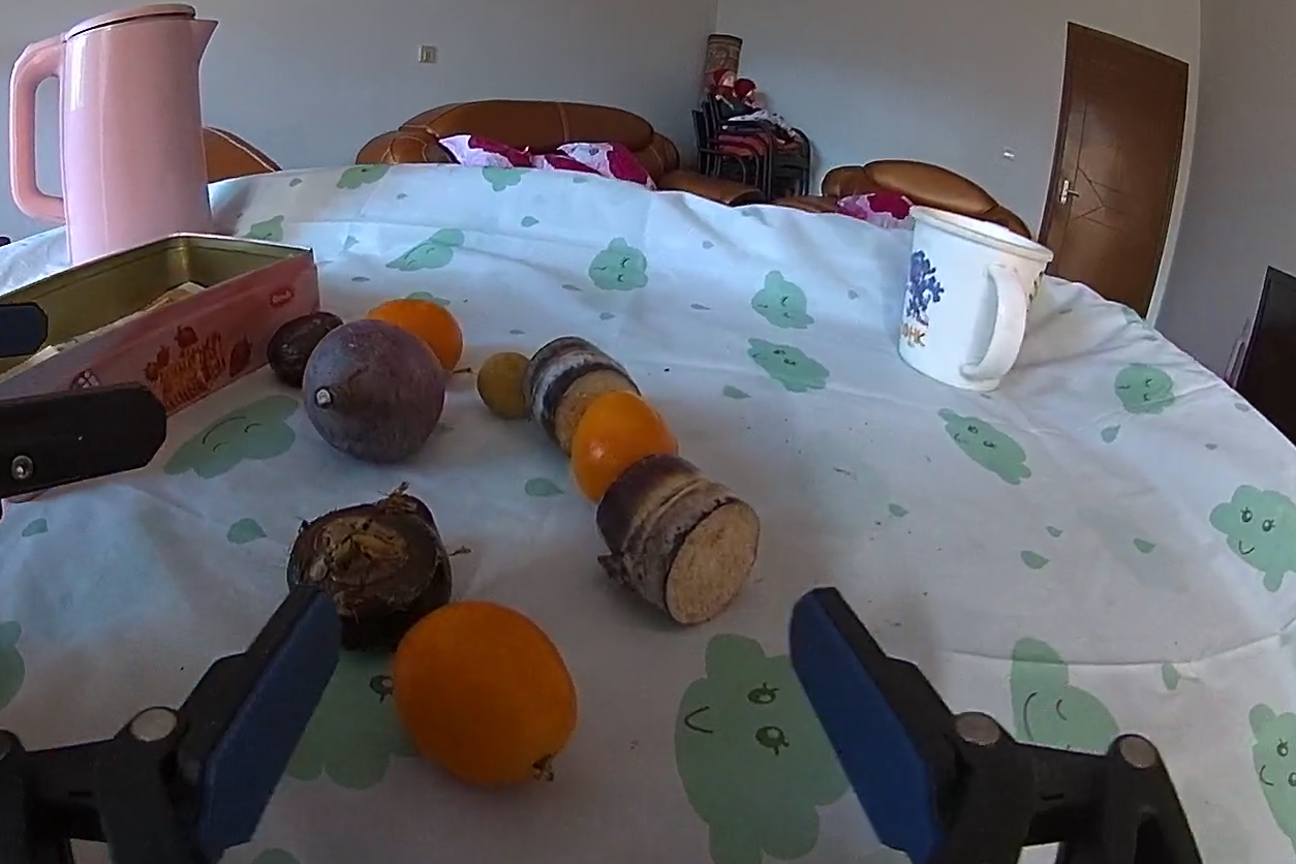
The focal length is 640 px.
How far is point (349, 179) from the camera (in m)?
0.521
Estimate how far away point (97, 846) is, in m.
0.083
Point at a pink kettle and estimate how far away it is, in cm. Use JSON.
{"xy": [131, 115], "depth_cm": 37.0}
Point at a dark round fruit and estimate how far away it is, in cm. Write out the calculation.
Pixel: (373, 386)
Endpoints: (343, 450), (404, 329)
Apparent size = √((404 - 343)² + (450 - 329)²) = 136 px
Physical size ≈ 4.6 cm
Depth = focal length · physical size / apparent size = 640 · 4.6 / 136 = 21.6 cm
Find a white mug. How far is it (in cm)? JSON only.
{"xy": [976, 274], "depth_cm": 29.5}
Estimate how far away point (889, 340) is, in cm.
39.2
